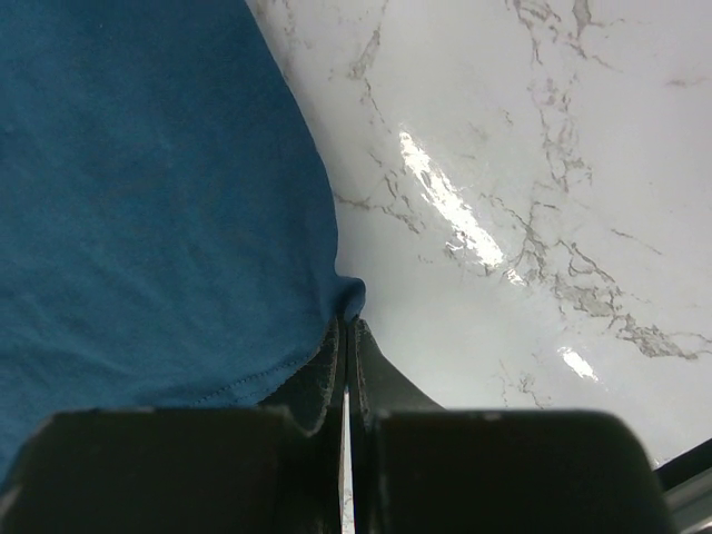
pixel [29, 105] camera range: 135 mm.
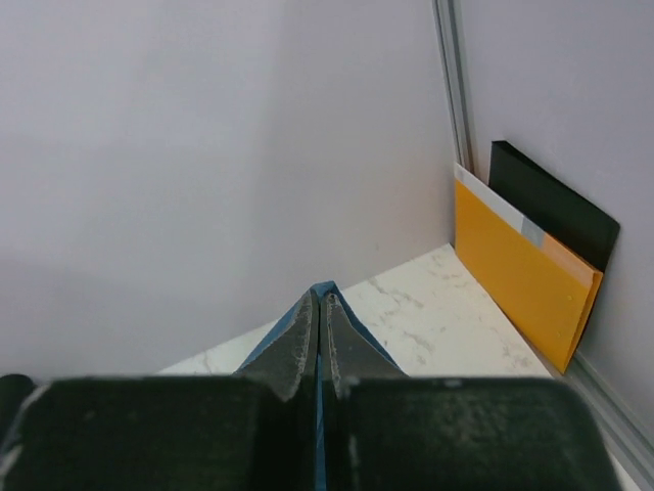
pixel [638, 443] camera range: 560 mm.
